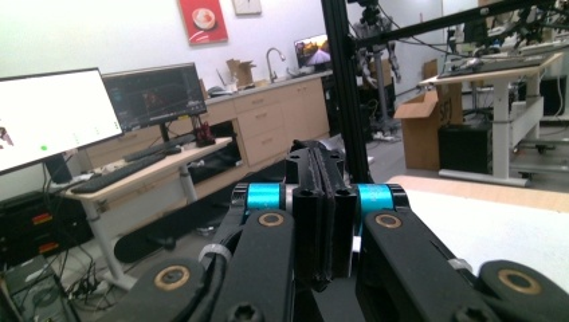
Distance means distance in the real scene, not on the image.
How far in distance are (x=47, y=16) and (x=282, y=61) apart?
230.4 cm

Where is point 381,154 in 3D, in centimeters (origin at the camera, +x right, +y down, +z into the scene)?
(93.3, -4.7, 274.9)

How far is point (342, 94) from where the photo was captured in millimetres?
1364

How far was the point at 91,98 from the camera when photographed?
1402 mm

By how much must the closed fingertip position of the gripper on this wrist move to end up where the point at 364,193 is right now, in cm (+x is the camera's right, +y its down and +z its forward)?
(1.3, 0.3, -2.8)

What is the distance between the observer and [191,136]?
1.86 m

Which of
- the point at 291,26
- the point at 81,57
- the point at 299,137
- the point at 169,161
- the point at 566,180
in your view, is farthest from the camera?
the point at 291,26

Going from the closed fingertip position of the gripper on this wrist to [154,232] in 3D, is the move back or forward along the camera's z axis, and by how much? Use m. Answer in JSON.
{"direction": "forward", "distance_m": 0.119}

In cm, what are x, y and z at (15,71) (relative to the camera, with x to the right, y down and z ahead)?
(-197.6, -65.1, 213.0)

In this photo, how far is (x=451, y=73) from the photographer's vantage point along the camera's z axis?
6.232 ft

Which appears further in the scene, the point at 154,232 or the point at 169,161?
the point at 169,161

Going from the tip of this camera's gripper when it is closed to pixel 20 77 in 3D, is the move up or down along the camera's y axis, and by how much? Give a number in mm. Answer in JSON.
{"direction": "up", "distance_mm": 349}

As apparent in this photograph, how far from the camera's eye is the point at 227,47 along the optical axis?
3.18 m

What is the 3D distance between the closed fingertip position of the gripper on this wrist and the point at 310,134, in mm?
3365

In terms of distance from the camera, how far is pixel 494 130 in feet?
5.61

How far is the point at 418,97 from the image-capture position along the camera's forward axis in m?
2.40

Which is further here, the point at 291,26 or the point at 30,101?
the point at 291,26

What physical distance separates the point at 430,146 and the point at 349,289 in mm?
1983

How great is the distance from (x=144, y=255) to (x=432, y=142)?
2191 mm

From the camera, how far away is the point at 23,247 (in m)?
1.99

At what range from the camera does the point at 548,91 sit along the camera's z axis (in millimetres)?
2198

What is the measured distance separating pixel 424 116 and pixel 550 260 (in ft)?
5.94

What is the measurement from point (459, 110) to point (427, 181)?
1.80m

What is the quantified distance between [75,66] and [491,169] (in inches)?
124.52

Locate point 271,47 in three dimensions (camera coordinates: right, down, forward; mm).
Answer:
(-140, -1369, 3535)

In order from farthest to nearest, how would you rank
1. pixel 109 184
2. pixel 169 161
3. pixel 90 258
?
1. pixel 90 258
2. pixel 169 161
3. pixel 109 184
